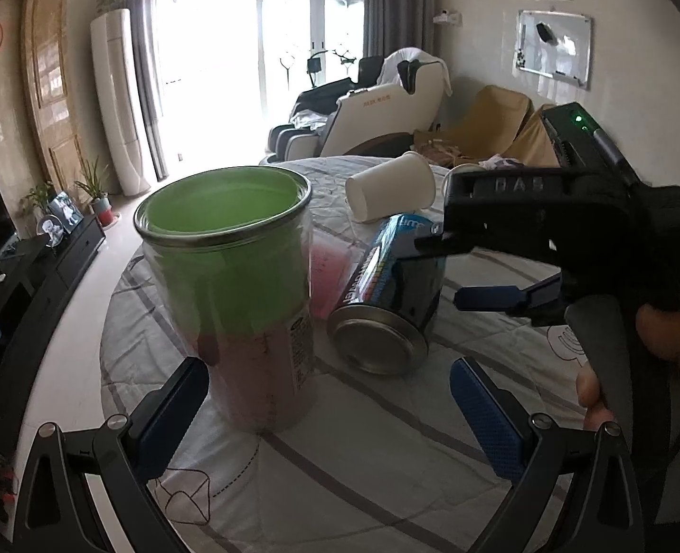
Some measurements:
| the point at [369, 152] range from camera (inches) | 68 |
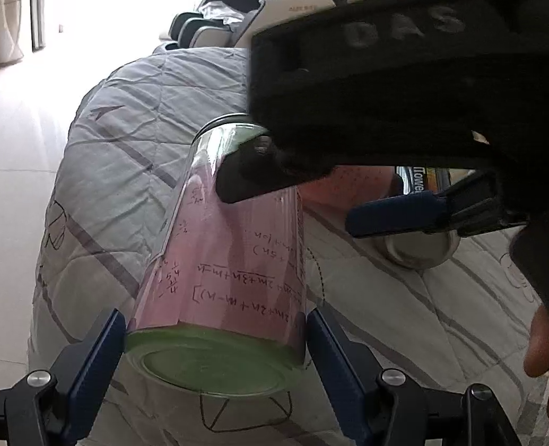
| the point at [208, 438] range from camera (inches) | 5 |
